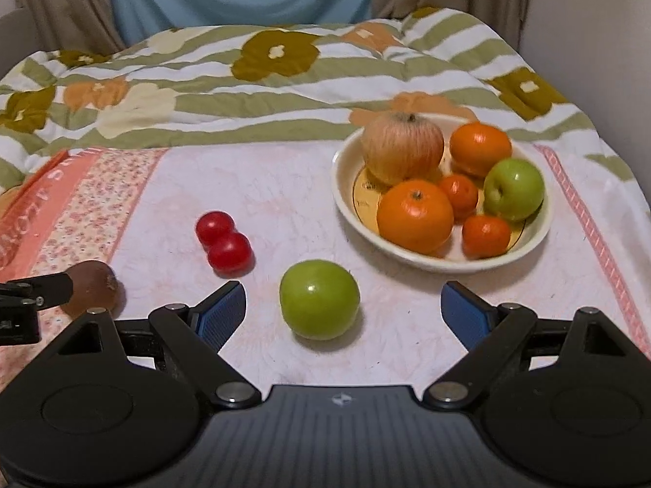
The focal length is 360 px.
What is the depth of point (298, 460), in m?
0.041
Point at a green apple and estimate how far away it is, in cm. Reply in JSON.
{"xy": [317, 293], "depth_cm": 21.0}
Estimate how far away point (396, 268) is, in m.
0.273
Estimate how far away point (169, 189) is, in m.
0.344
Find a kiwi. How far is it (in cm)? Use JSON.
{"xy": [96, 286], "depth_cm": 22.4}
